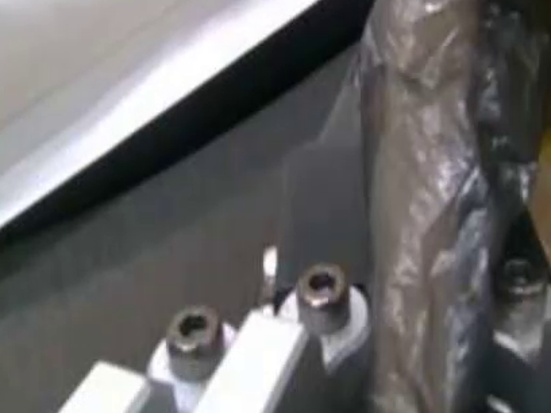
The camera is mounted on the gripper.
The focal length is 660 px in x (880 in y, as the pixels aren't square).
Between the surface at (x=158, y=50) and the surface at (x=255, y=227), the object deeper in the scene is the surface at (x=255, y=227).
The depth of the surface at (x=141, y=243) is 40.5 centimeters.
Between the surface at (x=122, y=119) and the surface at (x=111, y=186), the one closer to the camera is the surface at (x=122, y=119).
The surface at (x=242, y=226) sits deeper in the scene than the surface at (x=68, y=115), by 12.0 centimeters.
